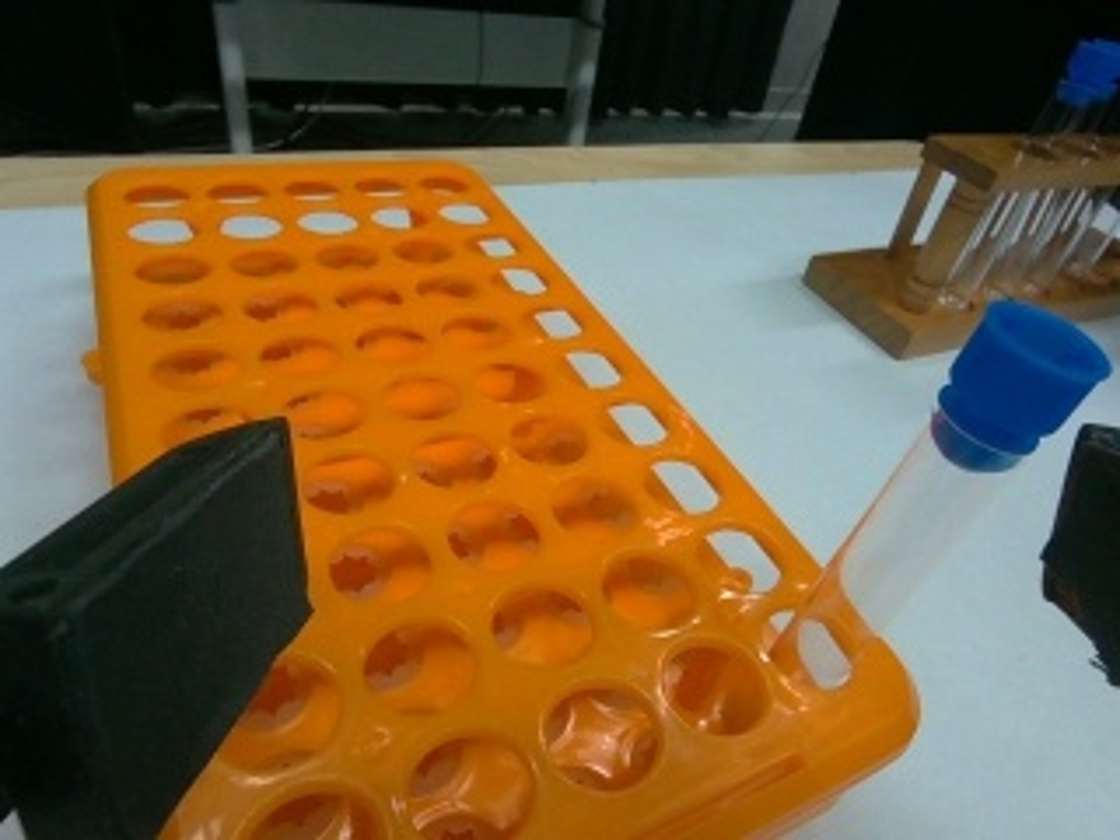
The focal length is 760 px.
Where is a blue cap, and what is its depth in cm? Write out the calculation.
Pixel: (1030, 365)
Edge pixels: (960, 428), (1067, 322)
Apparent span = √((1067 - 960)² + (428 - 322)²) = 151 px
True span ≈ 1.9 cm
Distance = focal length · true span / apparent span = 760 · 1.9 / 151 = 9.6 cm
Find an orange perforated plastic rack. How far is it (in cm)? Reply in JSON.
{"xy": [526, 687], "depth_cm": 12.5}
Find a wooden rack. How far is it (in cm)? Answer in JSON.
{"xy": [876, 285], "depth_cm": 34.6}
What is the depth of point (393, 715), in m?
0.12
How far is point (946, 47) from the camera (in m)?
1.27
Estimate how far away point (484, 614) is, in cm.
13.5
